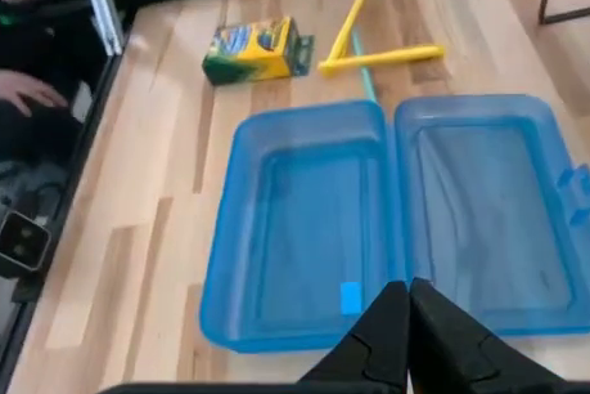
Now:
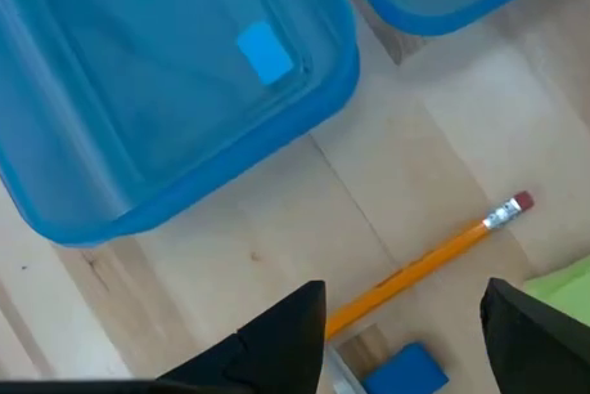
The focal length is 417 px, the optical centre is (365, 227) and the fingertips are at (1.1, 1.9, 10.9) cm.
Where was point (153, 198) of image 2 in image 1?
[254, 340]
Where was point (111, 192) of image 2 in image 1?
[234, 324]
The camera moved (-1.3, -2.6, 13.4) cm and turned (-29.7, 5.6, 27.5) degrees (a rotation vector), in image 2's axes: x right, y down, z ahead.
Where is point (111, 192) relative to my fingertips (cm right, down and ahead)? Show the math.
In image 1: (234, 324)
Lens distortion: small
Corrected for the turn = (234, 324) rotated by (29.7, -5.6, -27.5) degrees = (201, 172)
Parallax in x = 201 - 111 = 90 px
Pixels from centre = 201 - 365 = -164 px
Depth = (focal length × move right - pixels from centre × move ahead) / parallax = (417 × (-1.3) - (-164) × 13.4) / 90 = (-542.1 - (-2197.6)) / 90 = 1655.5 / 90 = 18.4 cm
Right of the camera = (x - centre x) × depth / focal length = (111 - 365) × 18.4 / 417 = -11.2 cm
Down from the camera = (y - centre y) × depth / focal length = (192 - 227) × 18.4 / 417 = -1.5 cm
Offset = (right, down, depth) - fingertips = (-11.2, -1.5, 18.4) - (1.1, 1.9, 10.9) = (-12.3, -3.4, 7.5) cm
Between the fingers? no
